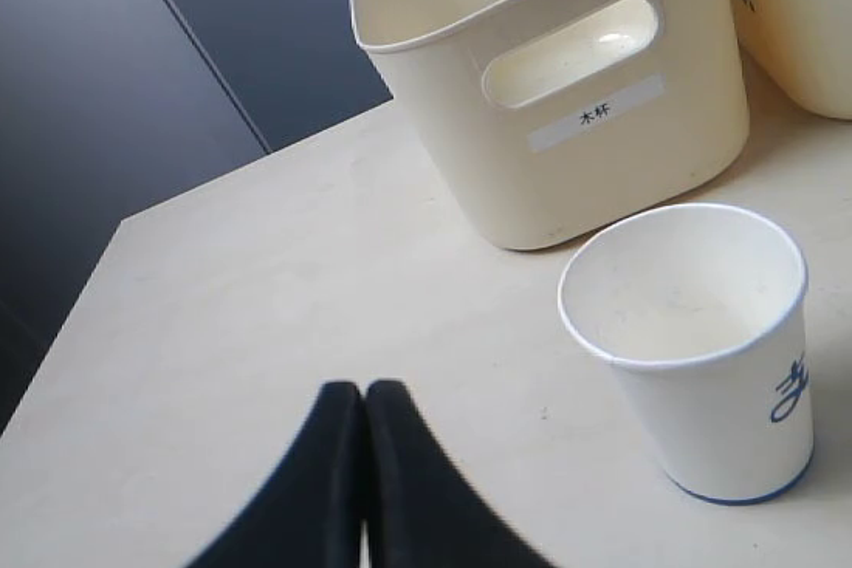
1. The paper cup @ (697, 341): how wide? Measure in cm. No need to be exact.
Probably around 7cm.
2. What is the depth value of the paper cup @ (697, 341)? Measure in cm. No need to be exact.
I'd estimate 30cm.
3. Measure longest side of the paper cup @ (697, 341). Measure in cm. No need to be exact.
My estimate is 11cm.
